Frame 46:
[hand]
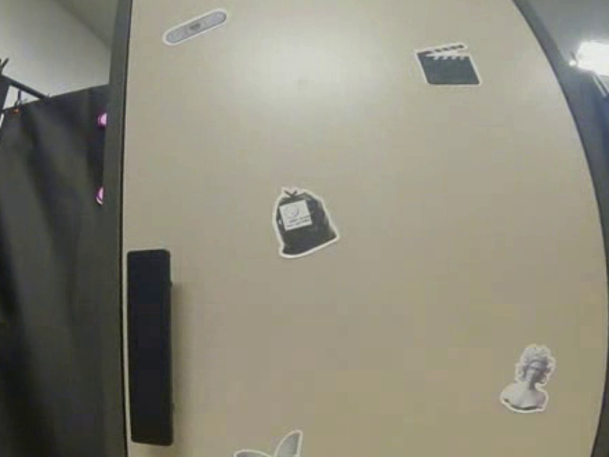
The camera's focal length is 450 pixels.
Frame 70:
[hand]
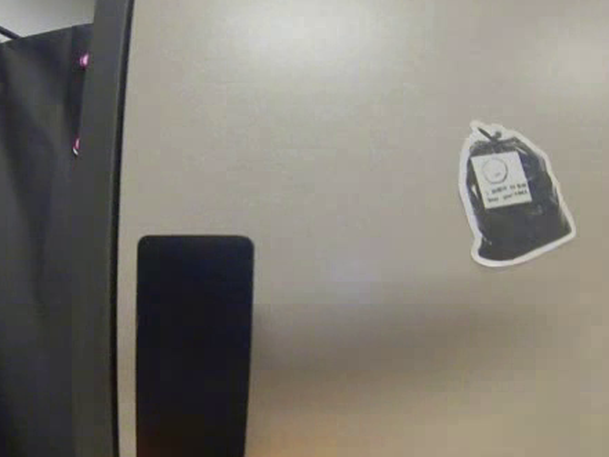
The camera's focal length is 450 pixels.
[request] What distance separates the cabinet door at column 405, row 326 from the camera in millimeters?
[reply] 131
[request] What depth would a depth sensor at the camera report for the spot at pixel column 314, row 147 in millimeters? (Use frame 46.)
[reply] 309
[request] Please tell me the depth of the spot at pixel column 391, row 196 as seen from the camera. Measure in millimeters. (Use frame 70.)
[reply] 137
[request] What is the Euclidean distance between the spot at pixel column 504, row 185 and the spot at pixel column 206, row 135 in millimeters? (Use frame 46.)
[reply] 212
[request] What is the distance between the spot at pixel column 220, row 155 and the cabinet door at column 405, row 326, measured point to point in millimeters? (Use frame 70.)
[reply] 82
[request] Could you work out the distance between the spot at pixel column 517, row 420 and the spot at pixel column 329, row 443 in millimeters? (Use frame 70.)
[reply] 64
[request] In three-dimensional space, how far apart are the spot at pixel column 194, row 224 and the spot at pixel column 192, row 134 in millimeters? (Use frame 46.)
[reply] 79
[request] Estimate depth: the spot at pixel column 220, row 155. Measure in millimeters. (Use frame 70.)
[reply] 140
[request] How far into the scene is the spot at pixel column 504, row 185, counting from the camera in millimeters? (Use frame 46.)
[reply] 286
